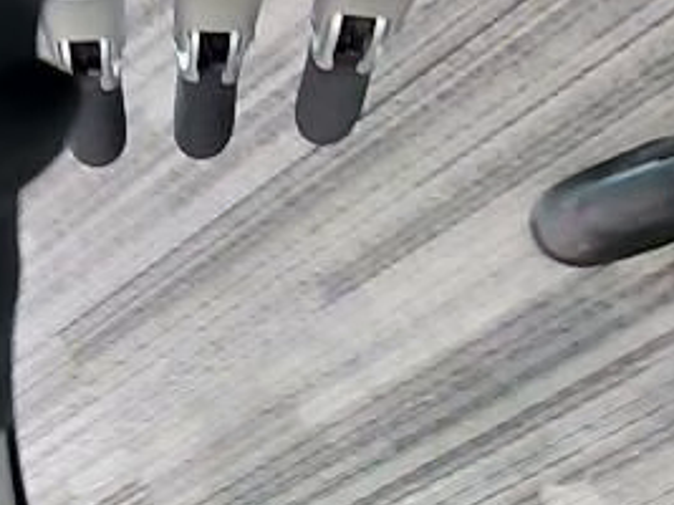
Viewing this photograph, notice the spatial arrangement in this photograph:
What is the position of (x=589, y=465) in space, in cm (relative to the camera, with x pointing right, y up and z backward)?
(16.6, -14.5, -58.9)

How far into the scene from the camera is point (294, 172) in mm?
600

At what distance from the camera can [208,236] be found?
0.611m

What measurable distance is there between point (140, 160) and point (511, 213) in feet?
0.937

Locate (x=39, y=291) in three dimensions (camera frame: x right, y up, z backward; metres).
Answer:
(-0.259, -0.037, -0.639)

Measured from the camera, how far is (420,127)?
0.587m

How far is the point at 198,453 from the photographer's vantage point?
0.625 metres

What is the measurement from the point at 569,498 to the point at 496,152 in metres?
0.245

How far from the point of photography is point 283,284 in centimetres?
60.7

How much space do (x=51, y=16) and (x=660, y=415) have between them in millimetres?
541

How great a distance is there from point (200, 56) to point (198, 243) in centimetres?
46.3

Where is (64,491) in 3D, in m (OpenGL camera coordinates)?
(-0.236, -0.211, -0.646)

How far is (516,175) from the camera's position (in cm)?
58.2

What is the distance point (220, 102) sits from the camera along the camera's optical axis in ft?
0.579

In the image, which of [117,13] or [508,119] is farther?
[508,119]

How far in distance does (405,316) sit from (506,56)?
19.9 cm

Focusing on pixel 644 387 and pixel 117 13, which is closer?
pixel 117 13

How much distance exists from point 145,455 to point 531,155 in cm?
38.1

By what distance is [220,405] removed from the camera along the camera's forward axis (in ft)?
2.035

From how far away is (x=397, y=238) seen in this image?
0.594 metres
